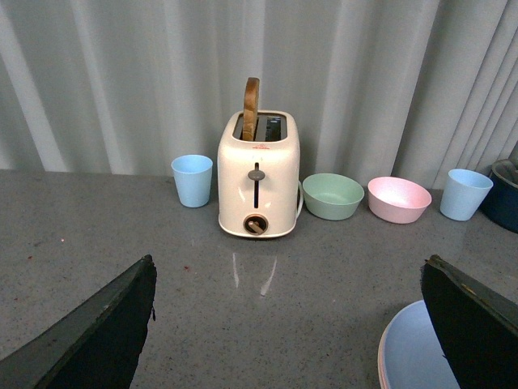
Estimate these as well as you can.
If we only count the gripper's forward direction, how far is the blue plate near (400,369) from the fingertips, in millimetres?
133 millimetres.
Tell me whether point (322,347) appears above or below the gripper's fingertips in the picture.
In the picture, point (322,347) is below the gripper's fingertips.
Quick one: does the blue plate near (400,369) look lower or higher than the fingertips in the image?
The blue plate near (400,369) is lower in the image.
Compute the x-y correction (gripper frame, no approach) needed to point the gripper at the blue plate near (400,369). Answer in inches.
In the gripper frame, pointing the fingers straight at the blue plate near (400,369) calls for a shift of 5.8 inches right and 10.5 inches down.
